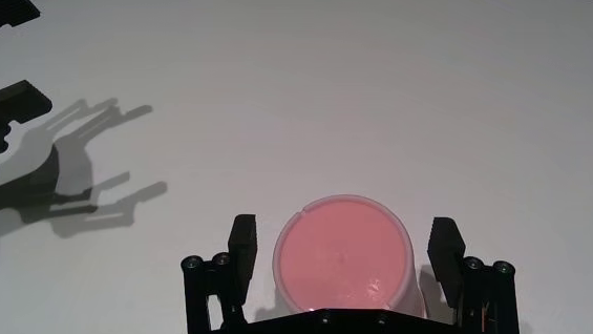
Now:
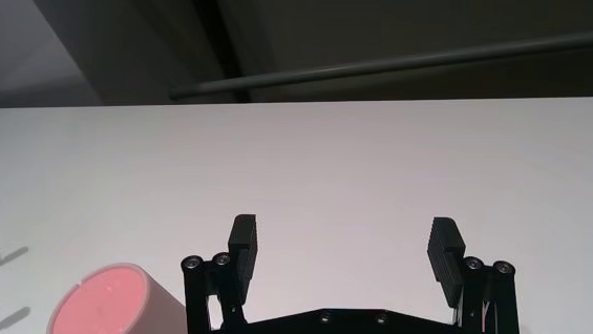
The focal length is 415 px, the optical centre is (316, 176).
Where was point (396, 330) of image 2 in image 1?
on the gripper
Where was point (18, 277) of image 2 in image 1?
[145, 142]
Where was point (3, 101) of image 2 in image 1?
out of view
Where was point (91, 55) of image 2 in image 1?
out of view
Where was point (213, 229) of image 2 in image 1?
[384, 135]
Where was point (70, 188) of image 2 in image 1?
[190, 40]
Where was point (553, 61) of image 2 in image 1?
out of view
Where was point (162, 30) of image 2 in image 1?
out of view
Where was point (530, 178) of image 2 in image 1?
out of view
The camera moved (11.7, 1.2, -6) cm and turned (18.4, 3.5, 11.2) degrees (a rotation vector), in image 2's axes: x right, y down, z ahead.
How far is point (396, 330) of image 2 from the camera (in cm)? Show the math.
Match in image 1: it moves with the camera, so can't triangulate
Depth by eye ≈ 11.3 cm
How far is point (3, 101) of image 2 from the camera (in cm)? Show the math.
Match in image 1: out of view, so can't triangulate
Depth by eye ≈ 71.4 cm
